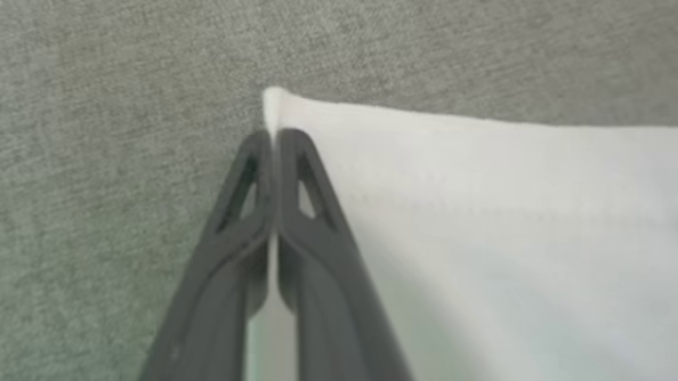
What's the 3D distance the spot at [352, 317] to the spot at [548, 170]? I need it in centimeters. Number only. 6.0
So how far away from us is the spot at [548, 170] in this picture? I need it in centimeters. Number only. 11.2
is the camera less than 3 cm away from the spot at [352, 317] no
